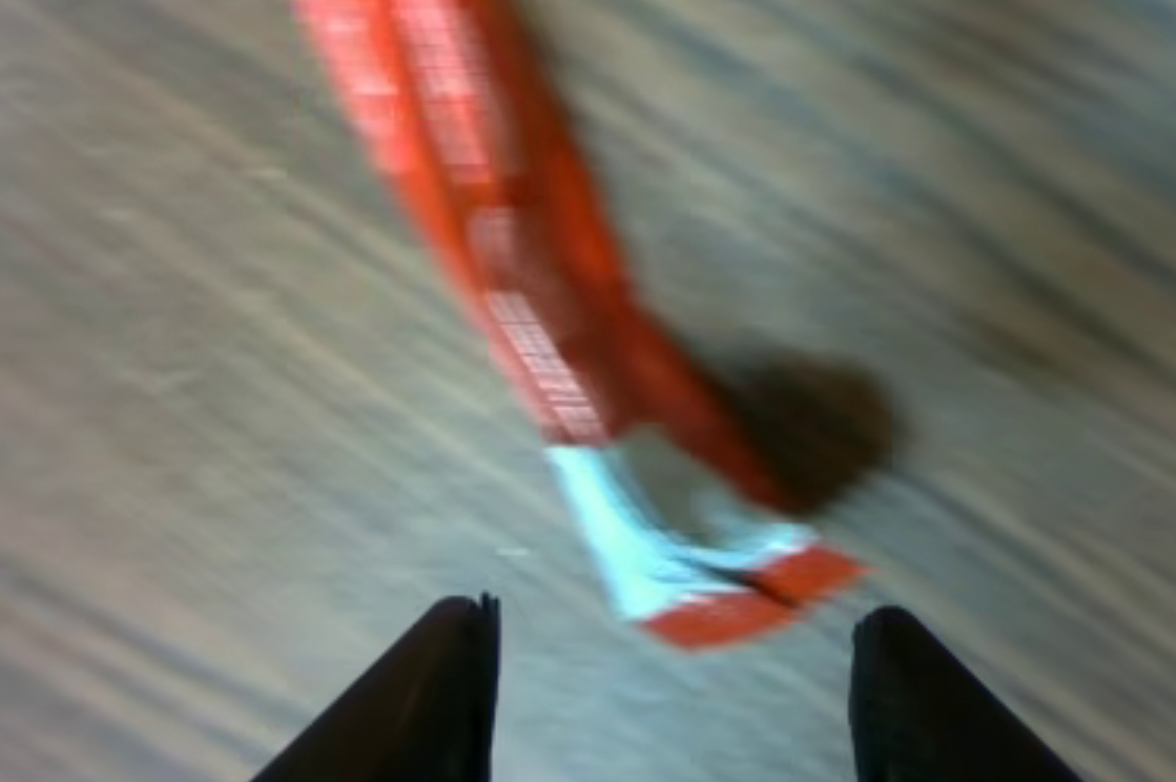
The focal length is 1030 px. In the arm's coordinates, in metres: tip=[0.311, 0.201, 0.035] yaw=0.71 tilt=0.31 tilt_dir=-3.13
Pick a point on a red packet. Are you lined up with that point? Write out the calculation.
Red packet: at (714, 569)
Where the gripper would land: (728, 545)
Gap right in the picture ≈ -0.002 m
Gap up in the picture ≈ -0.004 m
Picture right, in the arm's axes = (cos(yaw), sin(yaw)) = (cos(0.71), sin(0.71)) = (0.758, 0.652)
Picture up, in the arm's axes = (-sin(yaw), cos(yaw)) = (-0.652, 0.758)
Move = gap right · picture right + gap up · picture up = -0.002 · (0.758, 0.652) + (-0.004) · (-0.652, 0.758) = (0.001, -0.004) m
Target = tip + move = (0.311, 0.201) + (0.001, -0.004) = (0.312, 0.197) m
Length of the move = √(0.001² + (-0.004)²) = 0.004 m
Lined up (within 0.02 m)? 0.004 < 0.02, so yes
